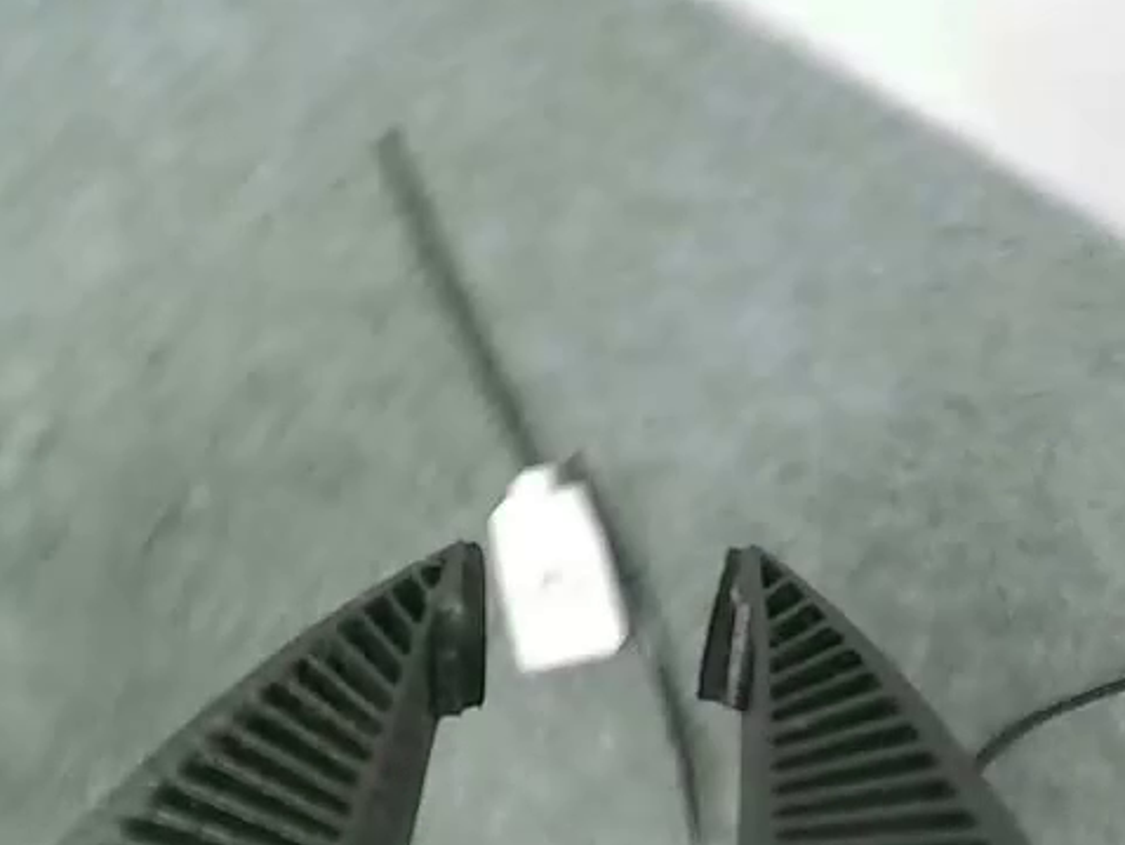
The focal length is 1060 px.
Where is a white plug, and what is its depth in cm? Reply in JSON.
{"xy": [551, 551], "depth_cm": 31.2}
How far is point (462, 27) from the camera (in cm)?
38.4
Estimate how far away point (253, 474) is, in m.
0.32
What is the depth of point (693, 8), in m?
0.40
